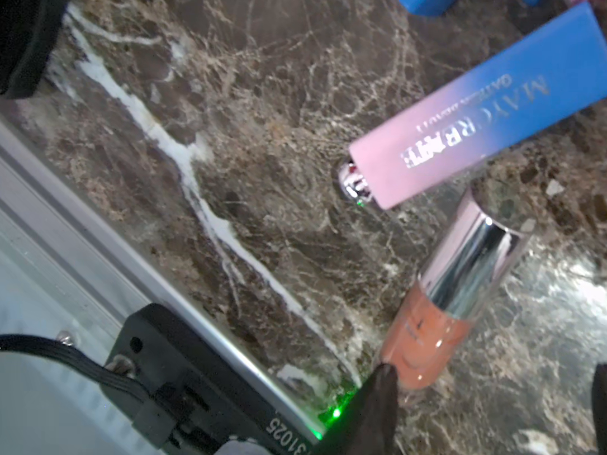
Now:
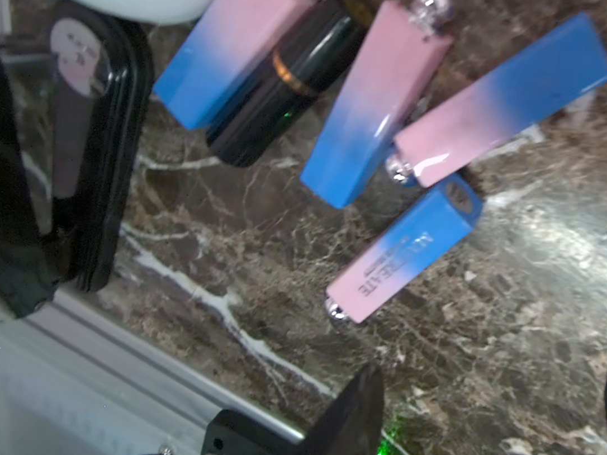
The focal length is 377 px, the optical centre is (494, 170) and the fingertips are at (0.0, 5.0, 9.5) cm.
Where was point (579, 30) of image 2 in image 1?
out of view
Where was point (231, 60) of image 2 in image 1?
out of view
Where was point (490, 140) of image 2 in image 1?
out of view
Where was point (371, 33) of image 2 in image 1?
out of view
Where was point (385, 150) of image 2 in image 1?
out of view
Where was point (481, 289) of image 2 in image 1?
[565, 212]
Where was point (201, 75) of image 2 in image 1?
out of view
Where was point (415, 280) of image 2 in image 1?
[473, 173]
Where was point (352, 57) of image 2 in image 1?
out of view
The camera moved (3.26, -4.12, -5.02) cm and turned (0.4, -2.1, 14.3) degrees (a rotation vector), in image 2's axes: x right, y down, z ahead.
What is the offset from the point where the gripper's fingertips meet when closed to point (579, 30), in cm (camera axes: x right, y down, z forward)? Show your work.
Same point in image 1: out of view, so can't triangulate
Depth ~ 10.1 cm
Right of the camera ~ 2.3 cm
Down from the camera ~ -3.5 cm
From the fingertips = (right, down, depth) - fingertips = (2.3, -3.5, 10.1) - (0.0, 5.0, 9.5) = (2.3, -8.5, 0.6) cm
Between the fingers? no
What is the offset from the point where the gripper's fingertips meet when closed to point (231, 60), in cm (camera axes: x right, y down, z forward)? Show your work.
Same point in image 1: out of view, so can't triangulate
Depth ~ 12.6 cm
Right of the camera ~ -8.8 cm
Down from the camera ~ -3.5 cm
From the fingertips = (right, down, depth) - fingertips = (-8.8, -3.5, 12.6) - (0.0, 5.0, 9.5) = (-8.8, -8.5, 3.1) cm
Between the fingers? no
